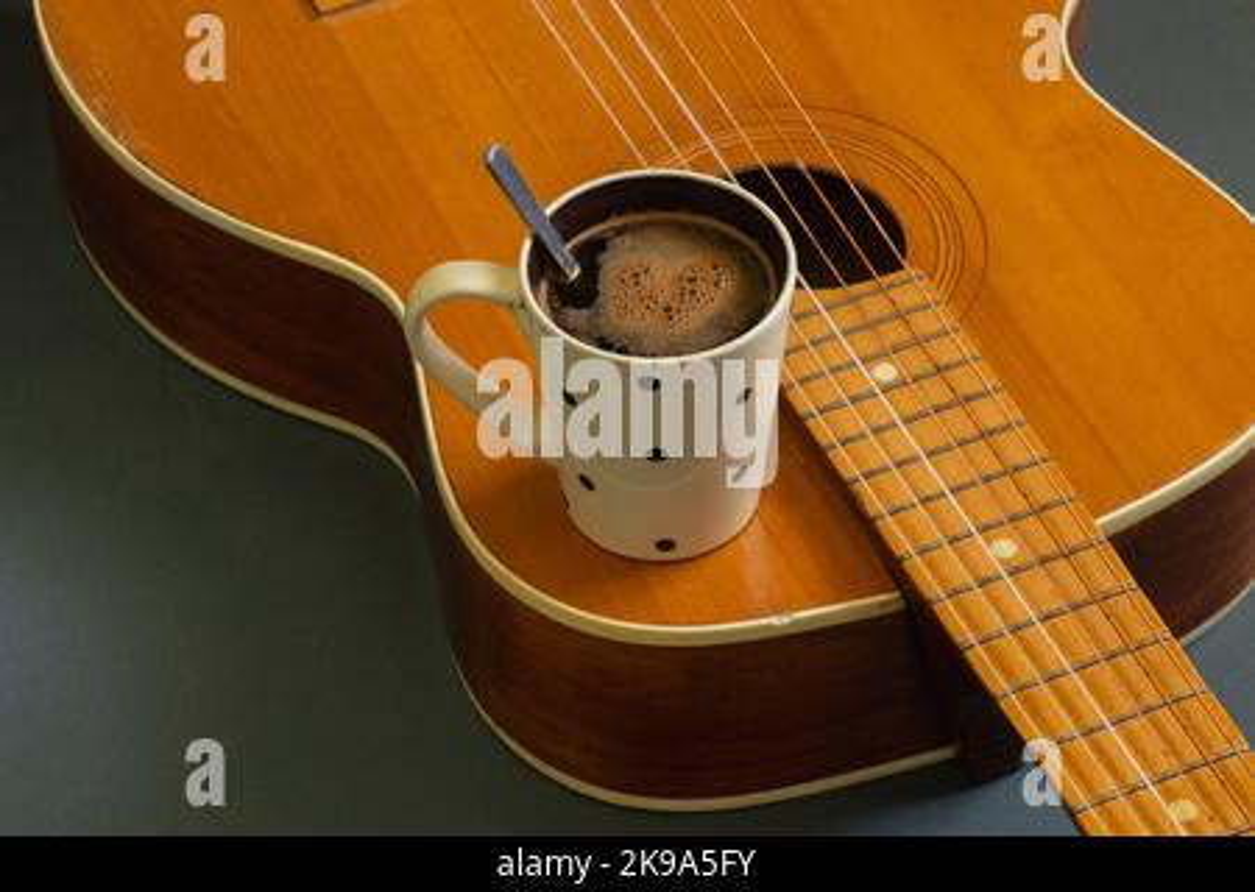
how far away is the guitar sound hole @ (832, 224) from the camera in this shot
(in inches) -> ~42.4 inches.
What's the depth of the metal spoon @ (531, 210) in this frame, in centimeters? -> ~91.3 centimeters.
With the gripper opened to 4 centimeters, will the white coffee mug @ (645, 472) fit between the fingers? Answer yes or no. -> No.
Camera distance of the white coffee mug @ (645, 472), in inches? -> ~37.1 inches.
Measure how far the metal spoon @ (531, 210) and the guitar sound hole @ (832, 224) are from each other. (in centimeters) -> ~19.3 centimeters.
